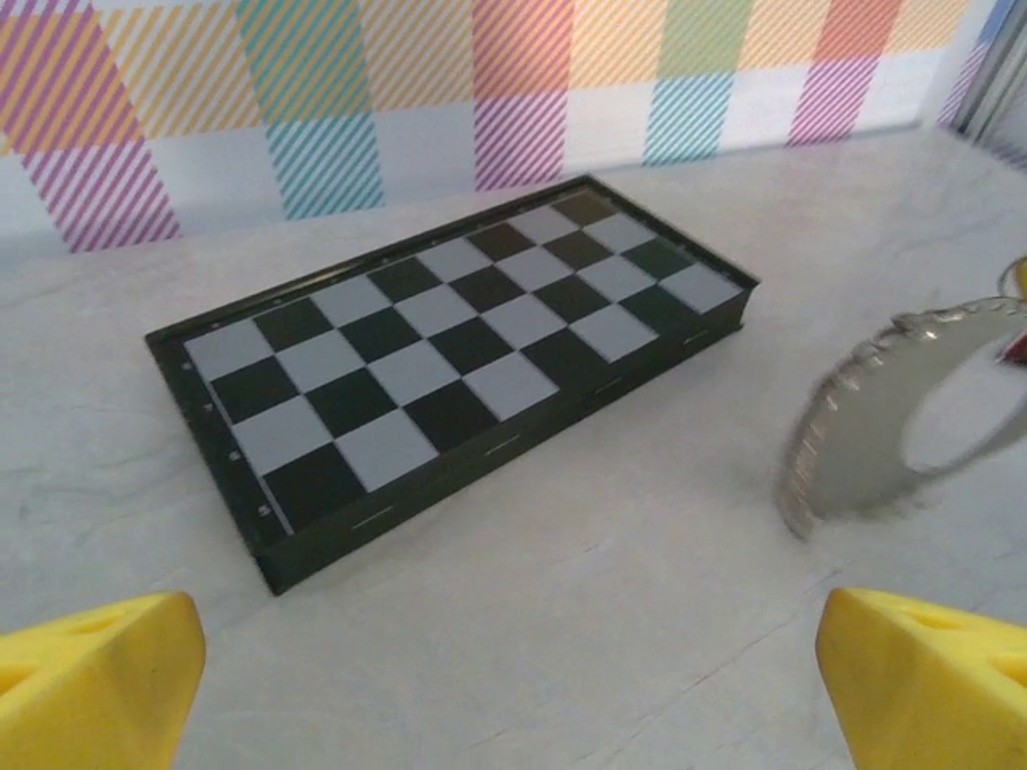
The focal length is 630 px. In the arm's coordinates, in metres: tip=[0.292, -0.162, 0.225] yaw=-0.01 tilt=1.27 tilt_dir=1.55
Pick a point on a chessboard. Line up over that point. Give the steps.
Chessboard: pixel (350, 393)
Where the gripper would land: below the image
Error right in the image ≈ -0.080 m
Error up in the image ≈ 0.209 m
Image right, in the arm's axes = (cos(yaw), sin(yaw)) = (cos(-0.01), sin(-0.01)) = (1.000, -0.010)
Image up, in the arm's axes = (-sin(yaw), cos(yaw)) = (0.010, 1.000)
Move = error right × image right + error up × image up = -0.080 × (1.000, -0.010) + 0.209 × (0.010, 1.000) = (-0.078, 0.210) m
Goal = tip + move = (0.292, -0.162) + (-0.078, 0.210) = (0.214, 0.048) m
Length of the move = √((-0.078)² + 0.210²) = 0.224 m
Lined up already (within 0.02 m)? 0.224 ≥ 0.02, so no
